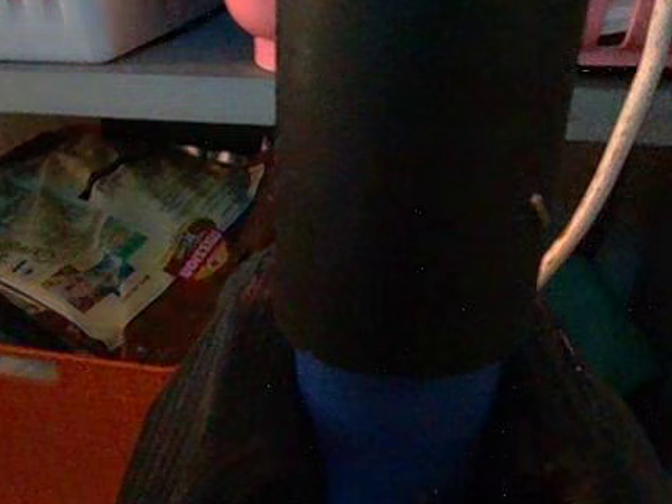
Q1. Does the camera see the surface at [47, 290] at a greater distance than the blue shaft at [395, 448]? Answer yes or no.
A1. Yes.

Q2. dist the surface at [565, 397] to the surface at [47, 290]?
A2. 423mm.

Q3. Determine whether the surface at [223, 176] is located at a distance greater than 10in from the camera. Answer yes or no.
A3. Yes.

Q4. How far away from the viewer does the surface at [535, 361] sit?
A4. 66mm.

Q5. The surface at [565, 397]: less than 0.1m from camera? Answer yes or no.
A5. Yes.

